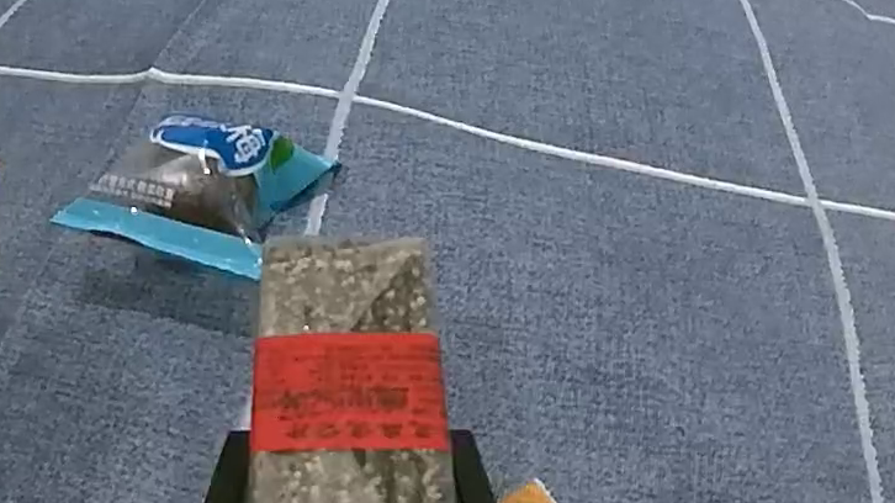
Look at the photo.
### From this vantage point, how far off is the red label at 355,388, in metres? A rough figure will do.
0.10 m

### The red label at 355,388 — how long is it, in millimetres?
26 mm

